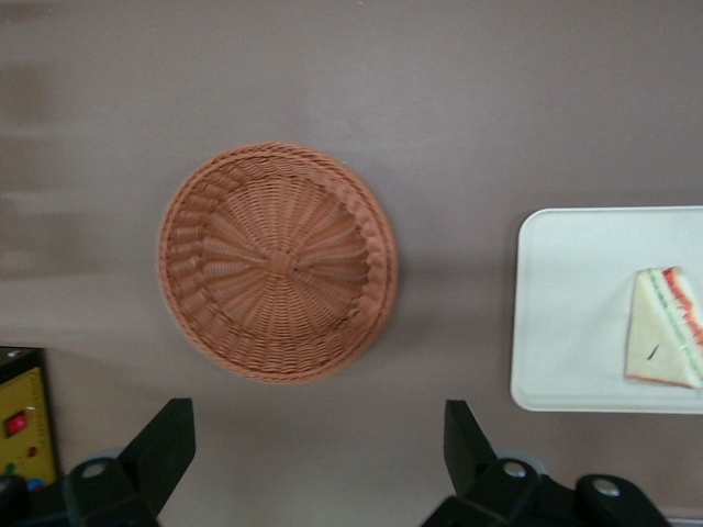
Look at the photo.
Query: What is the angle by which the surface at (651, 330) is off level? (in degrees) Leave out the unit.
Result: 0
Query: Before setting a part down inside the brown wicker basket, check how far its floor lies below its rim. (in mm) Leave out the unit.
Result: 46
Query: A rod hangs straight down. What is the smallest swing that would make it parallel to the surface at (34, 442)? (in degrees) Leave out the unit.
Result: 0
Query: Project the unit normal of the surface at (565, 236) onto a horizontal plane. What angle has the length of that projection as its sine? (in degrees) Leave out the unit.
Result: 1
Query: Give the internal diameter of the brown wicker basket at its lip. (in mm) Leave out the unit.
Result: 275
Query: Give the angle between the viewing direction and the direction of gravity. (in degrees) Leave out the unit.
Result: 12
